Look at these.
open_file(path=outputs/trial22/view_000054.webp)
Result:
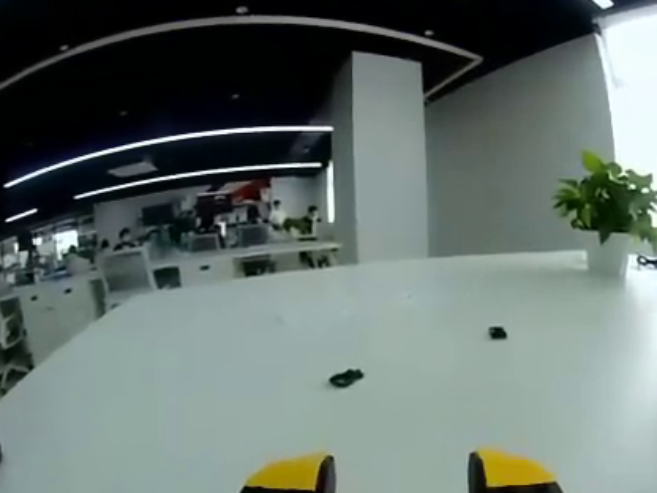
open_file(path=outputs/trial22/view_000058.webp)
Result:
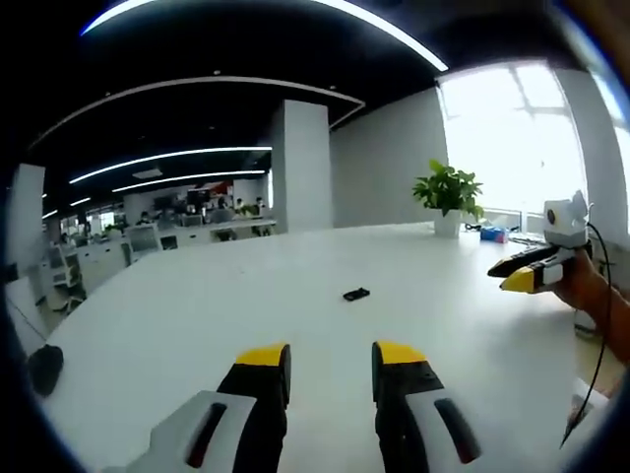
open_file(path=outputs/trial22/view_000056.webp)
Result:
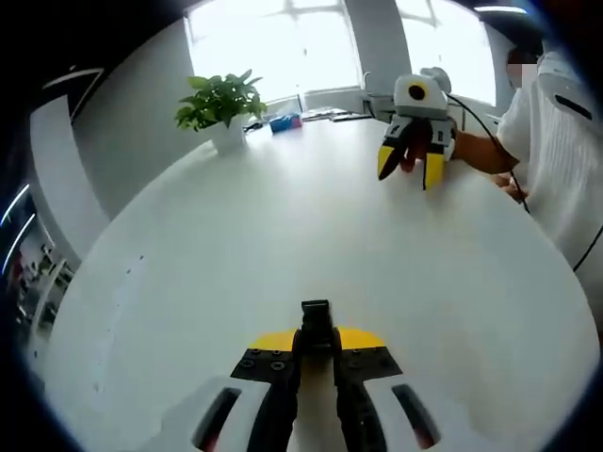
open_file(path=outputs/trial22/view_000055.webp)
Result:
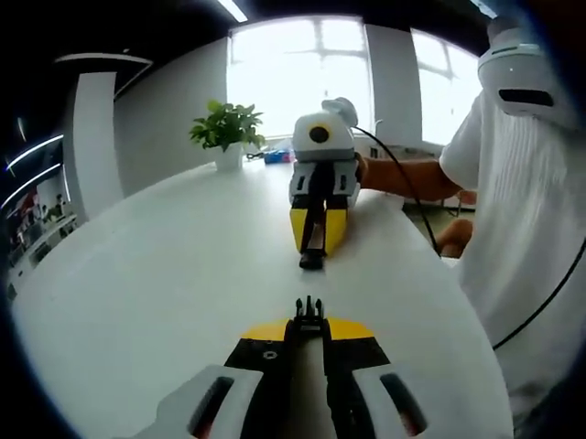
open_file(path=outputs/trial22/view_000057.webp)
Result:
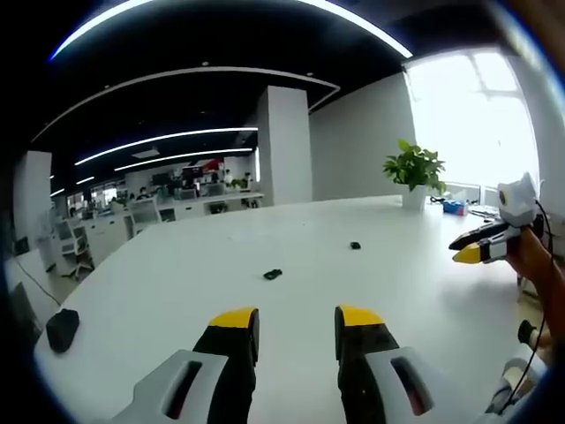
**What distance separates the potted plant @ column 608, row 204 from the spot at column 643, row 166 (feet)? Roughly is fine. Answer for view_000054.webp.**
5 ft

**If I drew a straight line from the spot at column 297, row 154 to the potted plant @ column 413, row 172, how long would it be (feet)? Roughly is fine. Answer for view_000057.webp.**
7 ft

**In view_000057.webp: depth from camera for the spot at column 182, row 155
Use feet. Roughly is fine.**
15 ft

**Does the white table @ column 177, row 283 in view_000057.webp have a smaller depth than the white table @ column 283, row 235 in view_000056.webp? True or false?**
False

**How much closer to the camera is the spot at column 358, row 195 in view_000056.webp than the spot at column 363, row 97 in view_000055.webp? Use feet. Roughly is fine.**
5 ft

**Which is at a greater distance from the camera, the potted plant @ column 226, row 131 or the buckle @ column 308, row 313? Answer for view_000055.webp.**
The potted plant

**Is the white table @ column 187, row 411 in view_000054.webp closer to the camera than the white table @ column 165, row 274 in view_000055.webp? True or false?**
False

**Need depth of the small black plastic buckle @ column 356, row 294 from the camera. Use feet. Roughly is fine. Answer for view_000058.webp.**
1 ft

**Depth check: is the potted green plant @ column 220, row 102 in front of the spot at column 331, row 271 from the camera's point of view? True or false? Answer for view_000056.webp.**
False

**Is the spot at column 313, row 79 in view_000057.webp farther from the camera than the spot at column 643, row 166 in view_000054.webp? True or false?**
True

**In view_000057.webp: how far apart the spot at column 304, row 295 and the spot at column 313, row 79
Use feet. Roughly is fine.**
10 ft

